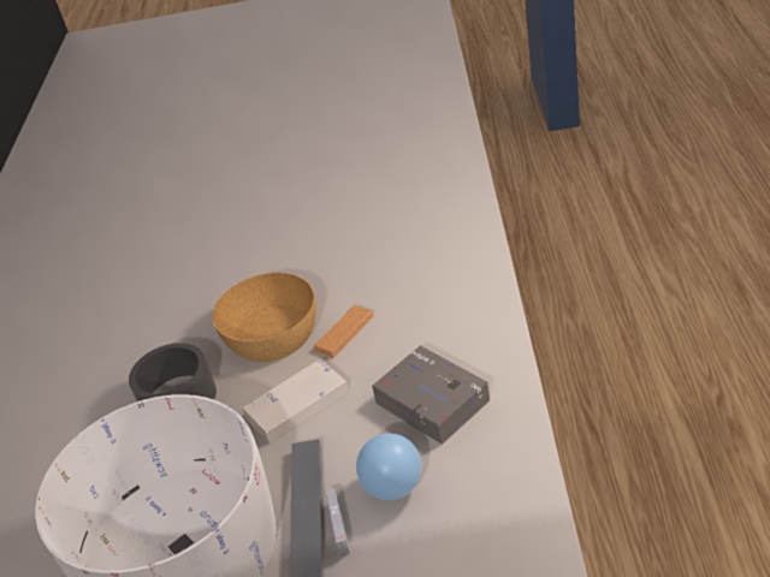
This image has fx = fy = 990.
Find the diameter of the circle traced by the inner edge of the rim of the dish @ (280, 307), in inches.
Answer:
Approximately 5 inches.
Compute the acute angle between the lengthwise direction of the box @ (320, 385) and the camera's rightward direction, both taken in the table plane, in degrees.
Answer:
Approximately 37 deg.
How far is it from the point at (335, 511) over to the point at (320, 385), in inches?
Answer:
Approximately 7 inches.
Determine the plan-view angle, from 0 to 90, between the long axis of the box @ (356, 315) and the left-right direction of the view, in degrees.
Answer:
Approximately 55 deg.
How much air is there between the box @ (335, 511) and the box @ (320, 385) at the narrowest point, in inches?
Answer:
Approximately 5 inches.
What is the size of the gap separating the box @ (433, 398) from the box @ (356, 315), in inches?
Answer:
Approximately 4 inches.
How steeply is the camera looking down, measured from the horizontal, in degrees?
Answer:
Approximately 39 deg.
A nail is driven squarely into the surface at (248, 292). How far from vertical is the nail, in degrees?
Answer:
Approximately 78 deg.
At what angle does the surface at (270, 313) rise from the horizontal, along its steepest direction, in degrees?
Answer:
Approximately 1 deg.
